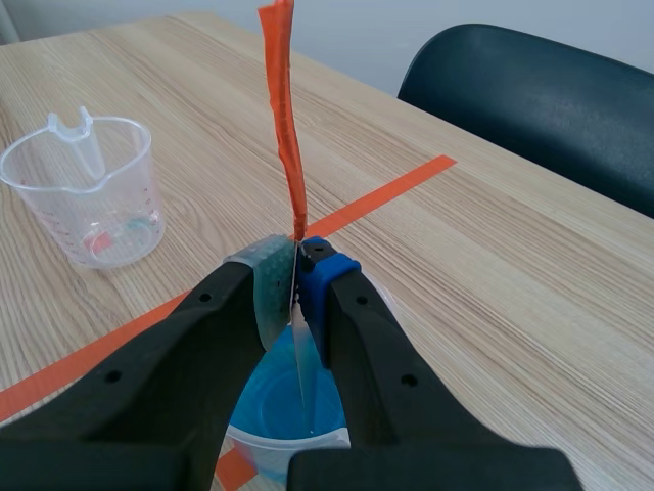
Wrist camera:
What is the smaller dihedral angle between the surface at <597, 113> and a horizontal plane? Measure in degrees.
50
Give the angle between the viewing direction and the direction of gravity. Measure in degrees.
44
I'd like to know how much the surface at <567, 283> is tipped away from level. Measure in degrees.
0
